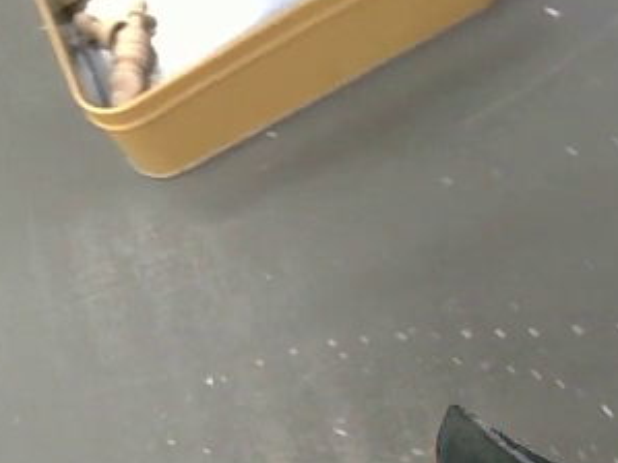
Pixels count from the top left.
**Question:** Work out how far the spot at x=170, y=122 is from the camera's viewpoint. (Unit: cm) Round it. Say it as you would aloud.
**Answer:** Thirty-three centimetres

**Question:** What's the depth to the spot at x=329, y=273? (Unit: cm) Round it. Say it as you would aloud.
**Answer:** Thirty-three centimetres

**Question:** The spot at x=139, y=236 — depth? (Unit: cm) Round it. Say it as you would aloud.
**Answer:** Thirty-six centimetres

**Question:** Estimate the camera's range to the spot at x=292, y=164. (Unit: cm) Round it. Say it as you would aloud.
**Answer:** Thirty-six centimetres

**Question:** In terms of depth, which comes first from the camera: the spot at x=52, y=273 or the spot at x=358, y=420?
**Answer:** The spot at x=358, y=420

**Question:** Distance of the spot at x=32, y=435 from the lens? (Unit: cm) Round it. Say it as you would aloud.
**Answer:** Thirty-three centimetres

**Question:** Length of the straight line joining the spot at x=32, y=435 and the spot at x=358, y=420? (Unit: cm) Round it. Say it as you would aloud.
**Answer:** Fourteen centimetres

